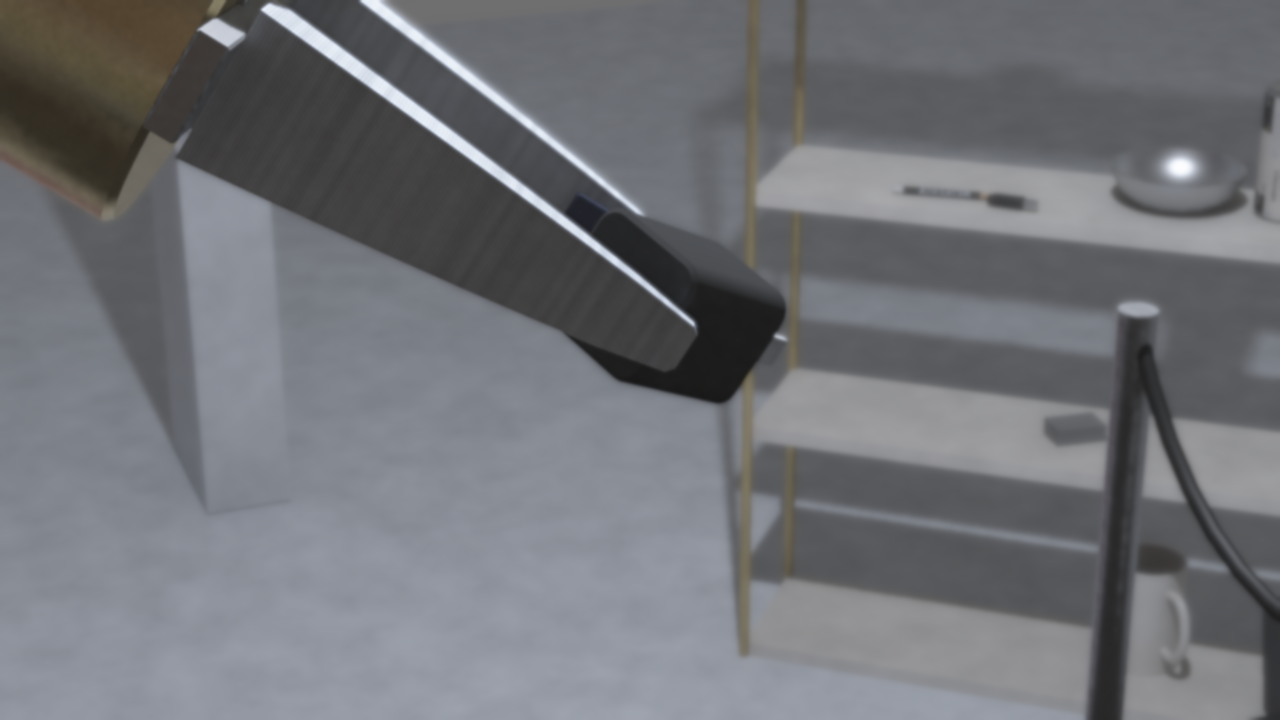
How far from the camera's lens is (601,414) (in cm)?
293.7

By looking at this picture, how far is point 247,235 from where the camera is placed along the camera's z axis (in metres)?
2.56

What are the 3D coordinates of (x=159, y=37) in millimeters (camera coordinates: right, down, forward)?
(-79, -53, 373)

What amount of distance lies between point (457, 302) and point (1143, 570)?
1307 mm

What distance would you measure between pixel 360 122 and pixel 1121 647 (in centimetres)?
49.8

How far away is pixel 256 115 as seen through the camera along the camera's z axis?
377 millimetres

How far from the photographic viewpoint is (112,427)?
2906mm

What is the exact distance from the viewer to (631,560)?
255.7 centimetres

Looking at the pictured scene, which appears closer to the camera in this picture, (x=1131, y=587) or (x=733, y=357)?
(x=733, y=357)

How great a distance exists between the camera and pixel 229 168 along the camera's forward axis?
37.9 centimetres

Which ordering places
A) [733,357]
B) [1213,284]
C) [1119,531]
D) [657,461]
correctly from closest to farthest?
1. [733,357]
2. [1119,531]
3. [657,461]
4. [1213,284]

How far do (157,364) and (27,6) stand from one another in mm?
2788

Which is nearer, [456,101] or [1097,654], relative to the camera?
[456,101]

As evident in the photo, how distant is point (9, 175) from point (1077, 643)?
227.1cm

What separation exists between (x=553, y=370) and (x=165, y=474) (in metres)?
0.57

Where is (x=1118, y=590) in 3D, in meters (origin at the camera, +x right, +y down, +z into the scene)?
(0.168, 0.081, 0.794)

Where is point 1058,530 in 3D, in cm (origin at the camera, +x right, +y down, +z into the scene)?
(48.6, 19.8, 262.2)

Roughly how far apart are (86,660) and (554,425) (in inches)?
29.84

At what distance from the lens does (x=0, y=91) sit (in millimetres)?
382

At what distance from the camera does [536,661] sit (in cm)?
234.8

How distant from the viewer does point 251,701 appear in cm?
227.6

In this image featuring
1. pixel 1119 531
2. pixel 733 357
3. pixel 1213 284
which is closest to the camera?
pixel 733 357
